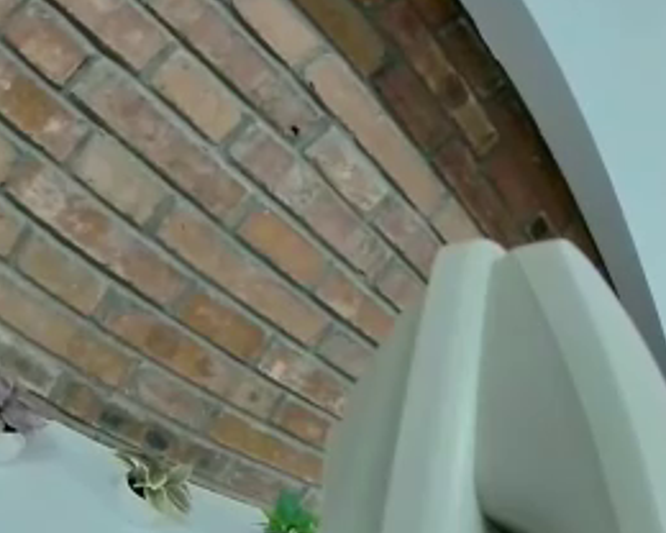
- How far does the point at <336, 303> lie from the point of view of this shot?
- Roughly 52.6 cm from the viewpoint.
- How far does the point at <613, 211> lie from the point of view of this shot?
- Roughly 46.6 cm from the viewpoint.
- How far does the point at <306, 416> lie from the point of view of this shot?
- Roughly 53.7 cm from the viewpoint.
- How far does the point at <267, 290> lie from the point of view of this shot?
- Roughly 50.5 cm from the viewpoint.
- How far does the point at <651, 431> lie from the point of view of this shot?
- Roughly 4.2 cm from the viewpoint.
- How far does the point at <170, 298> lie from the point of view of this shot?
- Roughly 47.9 cm from the viewpoint.
